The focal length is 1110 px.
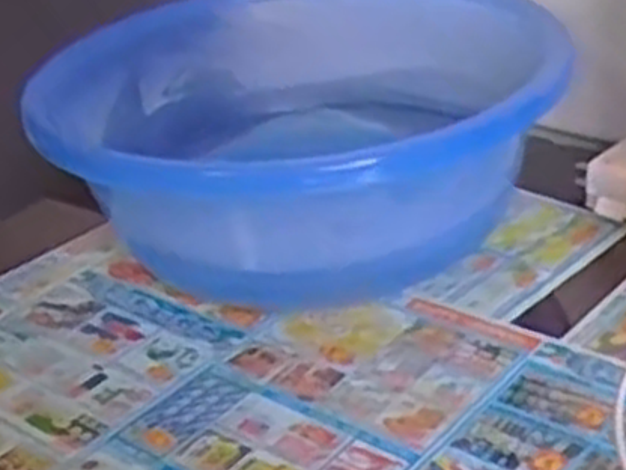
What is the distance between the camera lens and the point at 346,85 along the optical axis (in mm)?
877

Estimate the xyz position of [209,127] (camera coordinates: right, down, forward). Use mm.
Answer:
(-77, -81, 848)

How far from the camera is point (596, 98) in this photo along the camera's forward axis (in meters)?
0.930

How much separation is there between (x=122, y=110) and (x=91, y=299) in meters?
0.157

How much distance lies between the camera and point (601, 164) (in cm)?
70.7

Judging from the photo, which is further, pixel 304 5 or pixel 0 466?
pixel 304 5

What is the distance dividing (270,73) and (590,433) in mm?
434

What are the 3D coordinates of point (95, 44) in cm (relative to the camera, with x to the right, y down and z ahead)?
(-14.5, -12.7, 76.0)

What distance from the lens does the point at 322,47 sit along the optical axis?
86.4 centimetres

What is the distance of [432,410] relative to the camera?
55.3 cm

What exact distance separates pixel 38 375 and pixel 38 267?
14.5 centimetres

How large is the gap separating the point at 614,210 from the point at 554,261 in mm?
59

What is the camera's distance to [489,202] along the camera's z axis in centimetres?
64.4

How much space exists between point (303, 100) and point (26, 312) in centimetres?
29.3

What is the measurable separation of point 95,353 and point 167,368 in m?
0.049

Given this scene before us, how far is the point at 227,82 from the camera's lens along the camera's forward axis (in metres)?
0.845

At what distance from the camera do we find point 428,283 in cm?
65.9

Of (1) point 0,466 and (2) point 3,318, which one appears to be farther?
(2) point 3,318

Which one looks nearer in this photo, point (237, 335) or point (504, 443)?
point (504, 443)

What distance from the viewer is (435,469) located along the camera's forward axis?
1.680 feet

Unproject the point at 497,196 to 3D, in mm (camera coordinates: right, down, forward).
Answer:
(108, -23, 649)

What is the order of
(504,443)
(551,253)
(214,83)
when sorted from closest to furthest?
(504,443) → (551,253) → (214,83)

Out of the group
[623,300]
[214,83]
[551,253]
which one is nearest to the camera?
[623,300]
